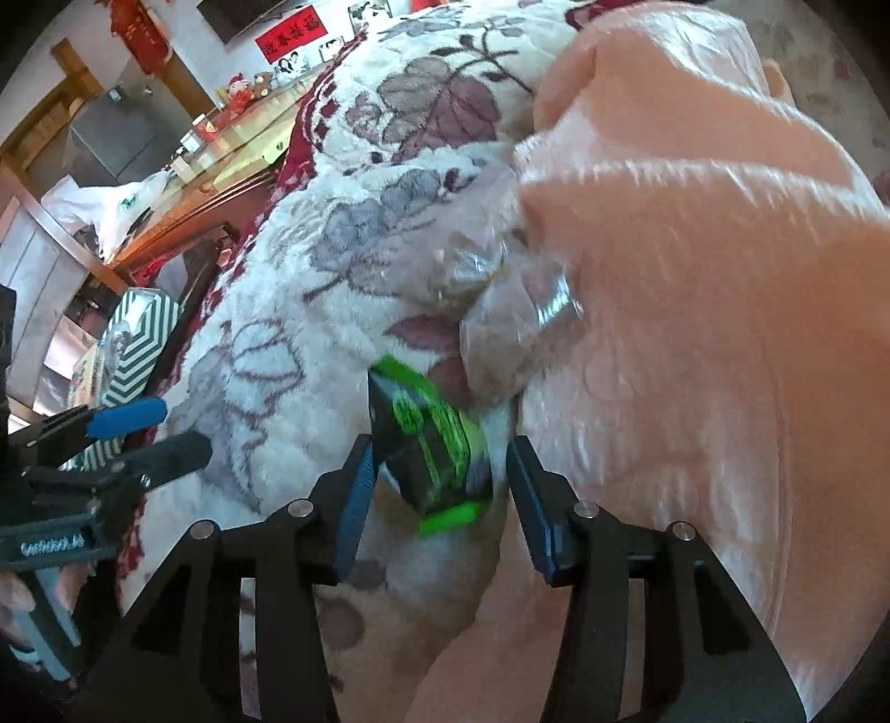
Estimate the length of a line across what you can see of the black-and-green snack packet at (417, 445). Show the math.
Physical size ~ 3.5 cm
Edge pixels: (385, 468), (465, 412)
Size in the image = sqrt((465 - 385)**2 + (468 - 412)**2) = 98 px
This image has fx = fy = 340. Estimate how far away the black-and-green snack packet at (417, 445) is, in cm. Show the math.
Depth = focal length * physical size / size in the image = 340 * 3.5 / 98 = 12.1 cm
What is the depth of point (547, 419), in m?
0.131
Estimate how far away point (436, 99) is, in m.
0.266
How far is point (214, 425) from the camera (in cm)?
18.2
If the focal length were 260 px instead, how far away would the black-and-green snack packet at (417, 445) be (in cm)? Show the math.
Depth = focal length * physical size / size in the image = 260 * 3.5 / 98 = 9.3 cm
